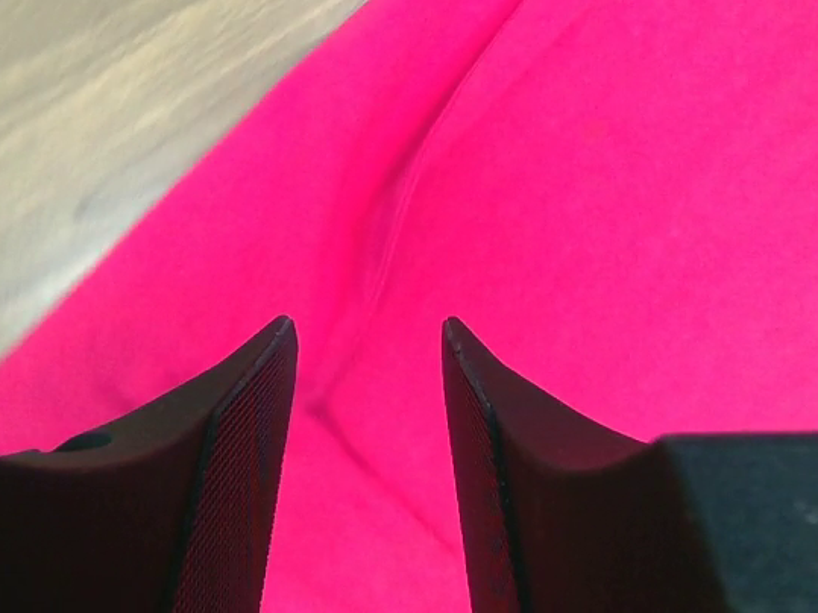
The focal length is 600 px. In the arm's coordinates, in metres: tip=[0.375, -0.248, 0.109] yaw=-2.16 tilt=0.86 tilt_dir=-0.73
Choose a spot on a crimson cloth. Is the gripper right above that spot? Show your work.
Crimson cloth: at (585, 138)
Where the gripper would land: (342, 298)
Gap right in the image ≈ 0.101 m
Gap up in the image ≈ 0.064 m
Image right, in the arm's axes = (cos(yaw), sin(yaw)) = (cos(-2.16), sin(-2.16)) = (-0.556, -0.831)
Image up, in the arm's axes = (-sin(yaw), cos(yaw)) = (0.831, -0.556)
Move = gap right · image right + gap up · image up = 0.101 · (-0.556, -0.831) + 0.064 · (0.831, -0.556) = (-0.003, -0.120) m
Target = tip + move = (0.375, -0.248) + (-0.003, -0.120) = (0.372, -0.368) m
Distance to move = √((-0.003)² + (-0.120)²) = 0.120 m
Lined up (within 0.02 m)? 0.120 ≥ 0.02, so no
